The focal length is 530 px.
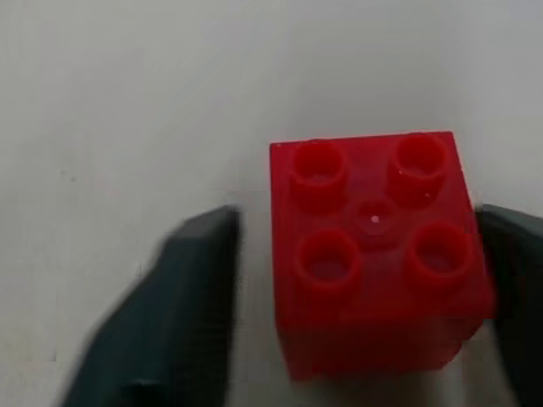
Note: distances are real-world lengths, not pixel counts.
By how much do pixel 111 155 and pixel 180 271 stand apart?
0.198ft

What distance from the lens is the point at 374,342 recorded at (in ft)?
0.272

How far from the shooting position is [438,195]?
3.29 inches

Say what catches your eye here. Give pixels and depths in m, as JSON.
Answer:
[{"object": "red cube", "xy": [378, 248], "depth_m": 0.080}]

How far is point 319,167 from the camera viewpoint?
87mm

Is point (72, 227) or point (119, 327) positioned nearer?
point (119, 327)

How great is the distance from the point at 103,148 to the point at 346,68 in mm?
64

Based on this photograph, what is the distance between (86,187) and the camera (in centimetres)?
12.4

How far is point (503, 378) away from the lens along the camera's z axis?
0.300ft

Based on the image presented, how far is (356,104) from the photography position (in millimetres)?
128

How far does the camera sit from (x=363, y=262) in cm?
7.9

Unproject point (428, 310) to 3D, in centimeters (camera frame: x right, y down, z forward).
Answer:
(2.3, 1.5, 7.5)

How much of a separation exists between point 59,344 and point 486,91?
11.1cm

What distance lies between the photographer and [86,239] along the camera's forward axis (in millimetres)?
117

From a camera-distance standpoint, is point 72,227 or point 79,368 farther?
point 72,227

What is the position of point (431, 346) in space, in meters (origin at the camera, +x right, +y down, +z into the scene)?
(0.026, 0.023, 0.086)

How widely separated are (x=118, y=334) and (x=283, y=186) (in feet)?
0.114

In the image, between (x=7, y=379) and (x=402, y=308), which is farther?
(x=7, y=379)
